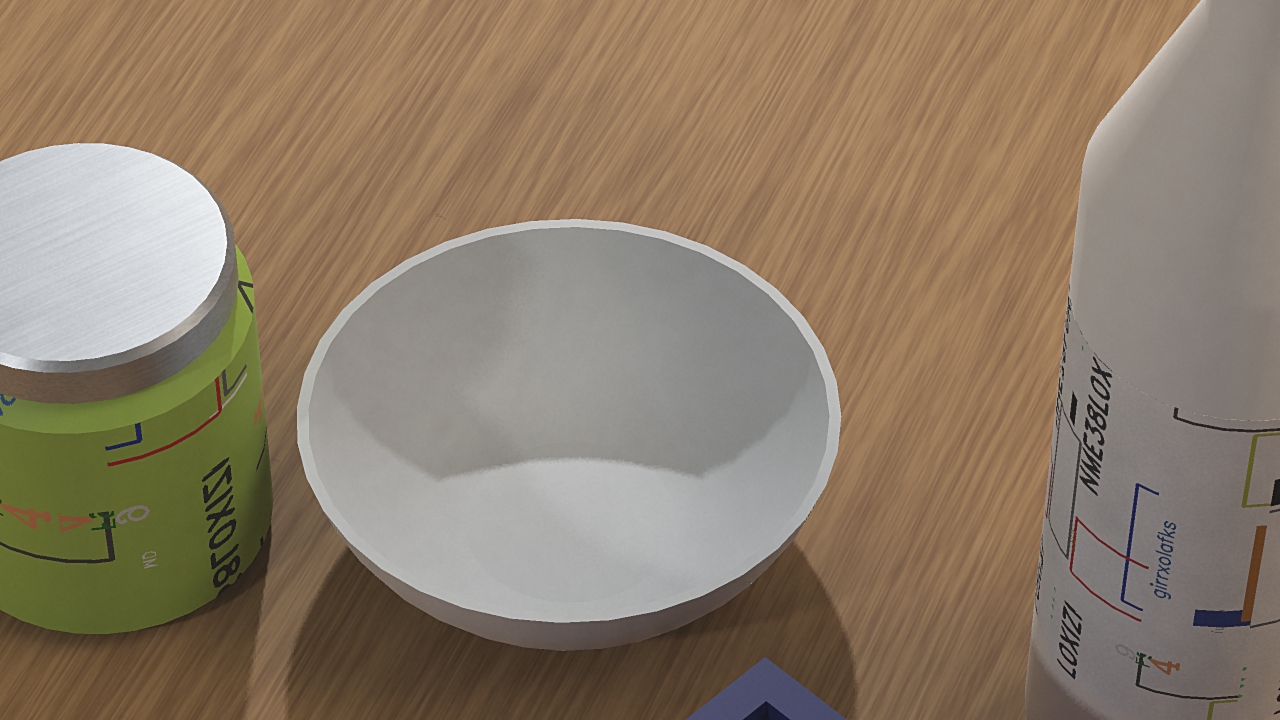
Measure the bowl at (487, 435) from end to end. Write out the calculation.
Physical size ≈ 13.7 cm
Endpoints: (297, 435), (838, 435)
Size in pixels = 838 − 297 = 541 px
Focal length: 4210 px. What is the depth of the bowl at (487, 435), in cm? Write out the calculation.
Depth = focal length × physical size ÷ size in pixels = 4210 × 13.7 ÷ 541 = 106.6 cm
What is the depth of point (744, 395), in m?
1.11
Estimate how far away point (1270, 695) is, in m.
1.01
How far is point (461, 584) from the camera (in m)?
1.09
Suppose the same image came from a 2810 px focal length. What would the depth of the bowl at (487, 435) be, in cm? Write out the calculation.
Depth = focal length × physical size ÷ size in pixels = 2810 × 13.7 ÷ 541 = 71.2 cm
